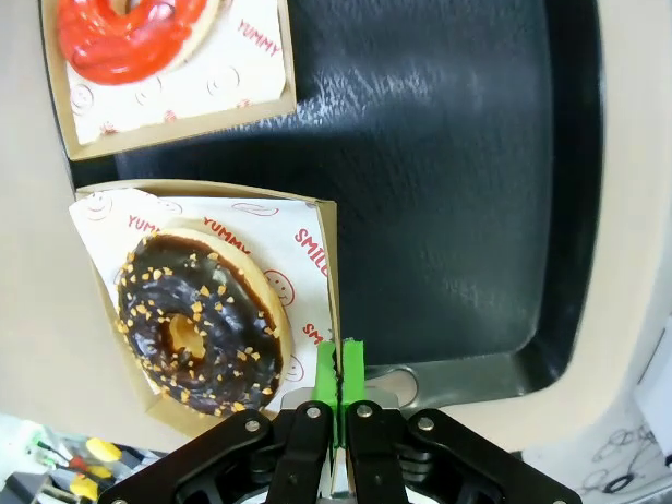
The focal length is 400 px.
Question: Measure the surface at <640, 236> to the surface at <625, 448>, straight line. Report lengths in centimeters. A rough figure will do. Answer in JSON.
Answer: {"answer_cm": 224}

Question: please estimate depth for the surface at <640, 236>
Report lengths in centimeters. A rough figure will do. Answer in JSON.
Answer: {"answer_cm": 21}

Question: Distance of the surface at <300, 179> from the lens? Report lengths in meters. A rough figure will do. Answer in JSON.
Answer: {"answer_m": 0.20}

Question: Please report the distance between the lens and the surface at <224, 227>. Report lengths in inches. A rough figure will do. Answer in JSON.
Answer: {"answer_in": 6}

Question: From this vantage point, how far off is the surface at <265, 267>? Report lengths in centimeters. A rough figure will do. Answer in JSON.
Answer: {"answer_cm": 15}

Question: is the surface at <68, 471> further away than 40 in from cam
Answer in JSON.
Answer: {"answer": false}

